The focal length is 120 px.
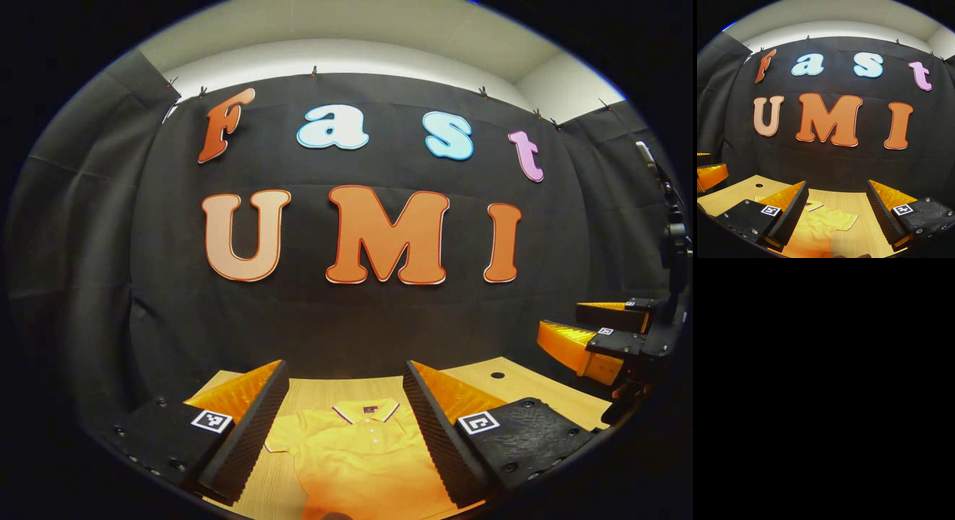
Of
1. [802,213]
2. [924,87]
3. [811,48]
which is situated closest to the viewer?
[802,213]

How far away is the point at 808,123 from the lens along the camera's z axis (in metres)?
0.620

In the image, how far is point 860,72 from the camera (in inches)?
21.73

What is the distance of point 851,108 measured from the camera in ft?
1.874

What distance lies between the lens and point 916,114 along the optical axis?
0.502 meters

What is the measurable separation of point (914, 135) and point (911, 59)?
1.963 feet

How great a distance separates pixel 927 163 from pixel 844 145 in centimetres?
59.9

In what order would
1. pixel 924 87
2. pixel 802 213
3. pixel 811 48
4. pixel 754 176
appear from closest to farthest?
pixel 802 213 < pixel 924 87 < pixel 811 48 < pixel 754 176

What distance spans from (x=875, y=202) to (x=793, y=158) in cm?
63.3

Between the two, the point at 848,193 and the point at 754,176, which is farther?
the point at 754,176

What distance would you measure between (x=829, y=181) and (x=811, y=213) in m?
0.269

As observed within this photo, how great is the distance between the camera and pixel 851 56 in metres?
0.555

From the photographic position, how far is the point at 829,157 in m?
0.615

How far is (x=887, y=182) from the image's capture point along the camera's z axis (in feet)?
1.843

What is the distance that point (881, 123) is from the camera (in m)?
0.548

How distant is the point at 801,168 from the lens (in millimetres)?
653

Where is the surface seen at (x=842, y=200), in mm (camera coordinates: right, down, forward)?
(84, 452, 523)

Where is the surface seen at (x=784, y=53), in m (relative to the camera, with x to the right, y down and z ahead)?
(-0.330, -0.644, 0.642)

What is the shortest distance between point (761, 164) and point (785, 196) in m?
0.779

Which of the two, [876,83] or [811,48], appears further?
[811,48]

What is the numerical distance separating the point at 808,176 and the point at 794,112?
17.41 inches

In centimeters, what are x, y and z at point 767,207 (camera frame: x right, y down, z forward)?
(-5.1, 7.2, 6.4)

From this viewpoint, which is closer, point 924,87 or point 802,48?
point 924,87
